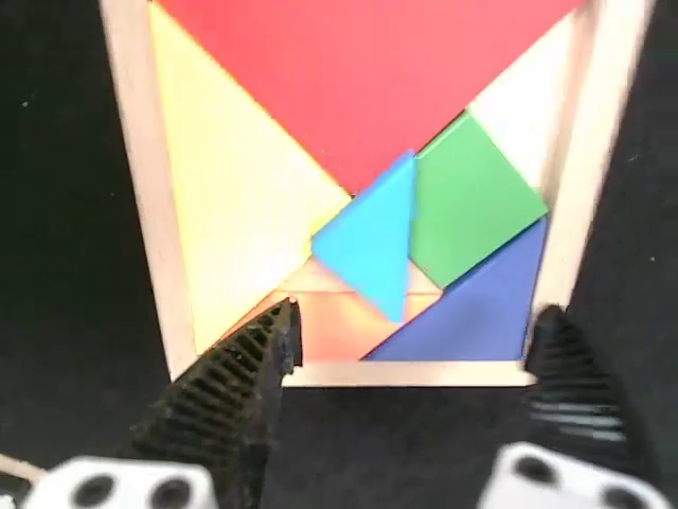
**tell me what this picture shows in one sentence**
a gripper is over a wooden tray of colorful flat puzzle pieces, with a light blue triangle lying on top of the others.

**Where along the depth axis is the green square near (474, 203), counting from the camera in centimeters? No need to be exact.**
13 centimeters

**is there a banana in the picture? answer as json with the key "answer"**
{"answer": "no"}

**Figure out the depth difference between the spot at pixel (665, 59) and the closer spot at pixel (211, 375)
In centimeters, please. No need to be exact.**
2 centimeters

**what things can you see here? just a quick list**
wooden tray, colored puzzle pieces, gripper fingers

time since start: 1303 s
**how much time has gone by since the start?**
1303 s

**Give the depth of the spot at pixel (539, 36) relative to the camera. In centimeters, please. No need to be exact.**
11 centimeters

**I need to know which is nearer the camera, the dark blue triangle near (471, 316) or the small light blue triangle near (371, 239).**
The small light blue triangle

